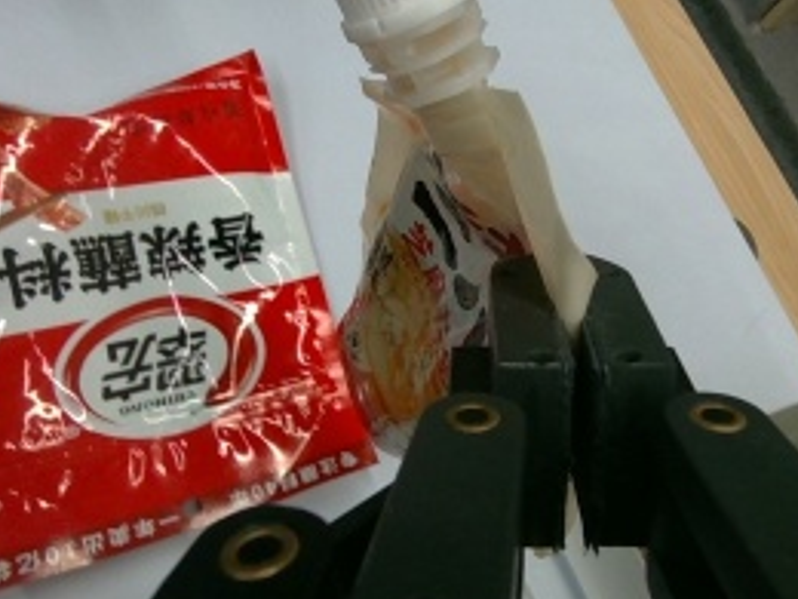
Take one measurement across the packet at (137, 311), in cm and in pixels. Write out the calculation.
Real span ≈ 19.1 cm
Edge pixels: (109, 110), (169, 533)
Span in pixels = √((169 - 109)² + (533 - 110)²) = 427 px
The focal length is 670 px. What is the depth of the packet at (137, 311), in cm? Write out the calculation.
Depth = focal length × real span / span in pixels = 670 × 19.1 / 427 = 30.0 cm
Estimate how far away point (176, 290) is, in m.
0.310
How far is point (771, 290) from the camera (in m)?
0.437
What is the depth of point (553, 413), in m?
0.078
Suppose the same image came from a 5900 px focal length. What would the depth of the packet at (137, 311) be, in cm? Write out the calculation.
Depth = focal length × real span / span in pixels = 5900 × 19.1 / 427 = 263.9 cm
